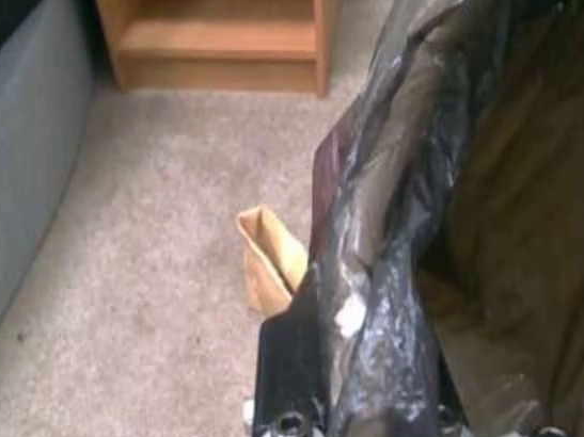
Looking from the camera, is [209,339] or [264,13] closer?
[209,339]

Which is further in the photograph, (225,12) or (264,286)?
(225,12)

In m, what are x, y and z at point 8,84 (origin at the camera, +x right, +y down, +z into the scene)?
(-0.340, -0.119, 0.632)

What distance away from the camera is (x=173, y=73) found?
1.025 m

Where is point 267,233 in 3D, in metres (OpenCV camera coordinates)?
(-0.033, 0.017, 0.714)

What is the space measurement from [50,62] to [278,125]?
1.186 ft

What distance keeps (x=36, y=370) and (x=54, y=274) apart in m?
0.125

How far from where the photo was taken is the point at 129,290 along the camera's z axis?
69.8cm

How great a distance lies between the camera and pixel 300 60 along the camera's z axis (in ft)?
3.181

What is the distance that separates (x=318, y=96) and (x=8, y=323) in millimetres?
580

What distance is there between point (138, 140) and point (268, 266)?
14.90 inches

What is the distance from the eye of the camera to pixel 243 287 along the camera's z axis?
27.55 inches

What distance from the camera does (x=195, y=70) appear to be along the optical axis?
3.329ft

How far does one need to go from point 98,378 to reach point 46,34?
0.375 metres

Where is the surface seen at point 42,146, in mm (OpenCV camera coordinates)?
(-347, -74, 729)

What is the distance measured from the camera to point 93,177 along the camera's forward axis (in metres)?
0.848

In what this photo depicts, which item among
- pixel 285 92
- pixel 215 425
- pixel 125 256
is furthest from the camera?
pixel 285 92

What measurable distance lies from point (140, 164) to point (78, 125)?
0.126 m

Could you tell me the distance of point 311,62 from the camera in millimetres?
970

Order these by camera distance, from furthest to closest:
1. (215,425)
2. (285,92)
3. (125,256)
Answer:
(285,92) > (125,256) > (215,425)

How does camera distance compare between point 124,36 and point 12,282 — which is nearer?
point 12,282

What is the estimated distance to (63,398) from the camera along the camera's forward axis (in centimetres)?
60.4

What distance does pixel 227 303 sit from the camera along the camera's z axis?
676 mm
